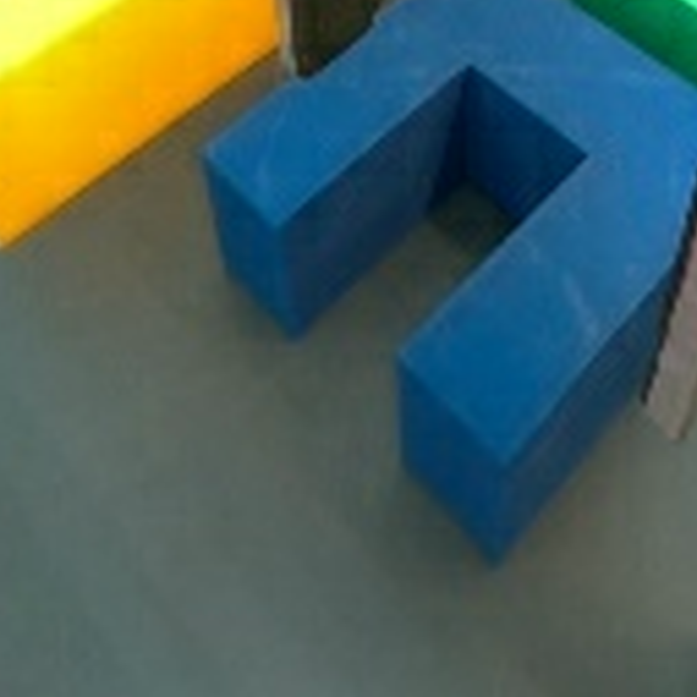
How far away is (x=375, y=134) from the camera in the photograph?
21.3 cm

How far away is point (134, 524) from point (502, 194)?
0.116m

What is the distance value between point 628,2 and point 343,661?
166 mm

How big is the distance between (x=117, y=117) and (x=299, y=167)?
7.3cm

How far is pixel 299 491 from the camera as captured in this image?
0.655 feet

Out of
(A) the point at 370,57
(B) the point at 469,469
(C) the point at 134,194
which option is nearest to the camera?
(B) the point at 469,469

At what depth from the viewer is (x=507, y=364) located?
0.571 feet

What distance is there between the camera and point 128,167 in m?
0.261

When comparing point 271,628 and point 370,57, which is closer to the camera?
point 271,628

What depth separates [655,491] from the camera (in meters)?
0.191

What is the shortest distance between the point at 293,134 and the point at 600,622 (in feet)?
0.372

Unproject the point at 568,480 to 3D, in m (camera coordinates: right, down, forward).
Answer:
(0.051, 0.023, 0.194)

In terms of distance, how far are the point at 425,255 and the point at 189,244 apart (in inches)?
2.56

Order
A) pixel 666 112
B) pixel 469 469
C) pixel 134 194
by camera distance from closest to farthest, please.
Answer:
pixel 469 469, pixel 666 112, pixel 134 194

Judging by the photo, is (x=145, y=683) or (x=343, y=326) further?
(x=343, y=326)

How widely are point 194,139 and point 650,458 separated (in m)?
0.151

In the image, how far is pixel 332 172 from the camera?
208 mm

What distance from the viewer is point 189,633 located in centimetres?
18.5

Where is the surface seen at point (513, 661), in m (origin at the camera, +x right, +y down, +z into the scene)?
(0.034, 0.048, 0.174)

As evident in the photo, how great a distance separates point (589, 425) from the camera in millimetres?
190

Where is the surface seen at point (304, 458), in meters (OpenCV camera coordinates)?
(-0.010, 0.019, 0.204)

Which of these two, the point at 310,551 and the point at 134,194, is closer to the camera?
the point at 310,551

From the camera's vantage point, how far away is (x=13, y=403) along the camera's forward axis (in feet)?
0.721
